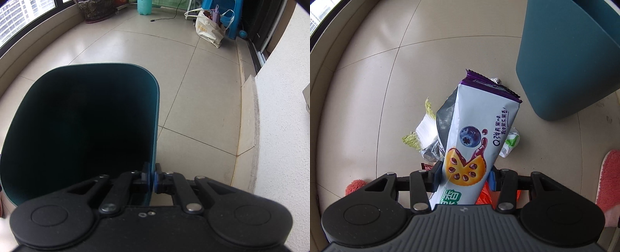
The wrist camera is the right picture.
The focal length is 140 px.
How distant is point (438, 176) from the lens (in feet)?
0.365

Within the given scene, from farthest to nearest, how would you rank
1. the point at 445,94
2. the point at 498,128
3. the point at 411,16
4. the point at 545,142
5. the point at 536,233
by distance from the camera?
the point at 411,16 > the point at 445,94 > the point at 545,142 > the point at 498,128 > the point at 536,233

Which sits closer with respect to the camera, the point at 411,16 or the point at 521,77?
the point at 521,77

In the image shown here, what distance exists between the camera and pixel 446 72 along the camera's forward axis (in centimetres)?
40.7

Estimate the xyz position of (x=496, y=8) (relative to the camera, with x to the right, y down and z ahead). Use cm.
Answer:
(13.8, -51.2, 45.3)

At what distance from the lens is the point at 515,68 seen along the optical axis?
386 millimetres

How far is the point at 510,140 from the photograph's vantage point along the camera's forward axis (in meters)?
0.313

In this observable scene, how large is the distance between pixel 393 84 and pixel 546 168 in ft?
1.716

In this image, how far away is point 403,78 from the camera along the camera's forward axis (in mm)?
420

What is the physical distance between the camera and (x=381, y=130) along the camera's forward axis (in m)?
0.394

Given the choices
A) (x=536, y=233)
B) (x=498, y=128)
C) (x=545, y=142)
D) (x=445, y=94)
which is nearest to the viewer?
(x=536, y=233)

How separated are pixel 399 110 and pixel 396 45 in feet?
0.953

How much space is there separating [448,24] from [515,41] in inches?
10.41

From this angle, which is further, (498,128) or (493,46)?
(493,46)

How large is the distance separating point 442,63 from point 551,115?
13.75 inches

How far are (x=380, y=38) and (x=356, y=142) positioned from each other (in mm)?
476

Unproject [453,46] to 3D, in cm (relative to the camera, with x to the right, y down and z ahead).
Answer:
(-3.6, -27.0, 42.5)

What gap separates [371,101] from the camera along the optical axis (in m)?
0.419

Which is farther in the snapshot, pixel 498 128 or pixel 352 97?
pixel 352 97

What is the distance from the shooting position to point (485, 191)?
11.87 inches

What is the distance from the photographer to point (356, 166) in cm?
37.9

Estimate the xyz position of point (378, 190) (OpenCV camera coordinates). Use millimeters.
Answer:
(-56, 40, 74)

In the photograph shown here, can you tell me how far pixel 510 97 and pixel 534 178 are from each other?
6.2cm
